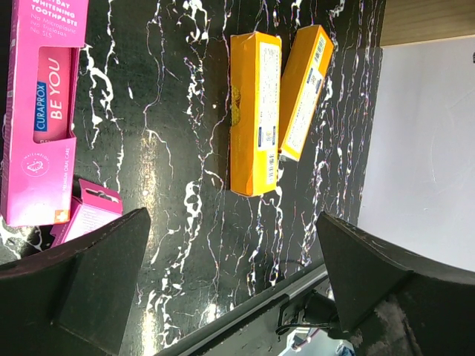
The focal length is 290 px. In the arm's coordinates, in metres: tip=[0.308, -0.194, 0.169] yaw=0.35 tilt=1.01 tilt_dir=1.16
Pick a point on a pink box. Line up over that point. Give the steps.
Pink box: at (38, 170)
Spot straight below the gripper: (102, 175)
Offset right in the image ~ -0.054 m
Offset up in the image ~ 0.015 m
Image right, in the arm's axes = (cos(yaw), sin(yaw)) = (cos(0.35), sin(0.35)) = (0.939, 0.343)
Image up, in the arm's axes = (-sin(yaw), cos(yaw)) = (-0.343, 0.939)
Move = offset right * image right + offset up * image up = -0.054 * (0.939, 0.343) + 0.015 * (-0.343, 0.939) = (-0.056, -0.004) m
New position = tip + move = (0.308, -0.194) + (-0.056, -0.004) = (0.252, -0.198) m
Length of the move = sqrt((-0.056)**2 + (-0.004)**2) = 0.056 m
Lined up already (within 0.02 m)? 0.056 >= 0.02, so no
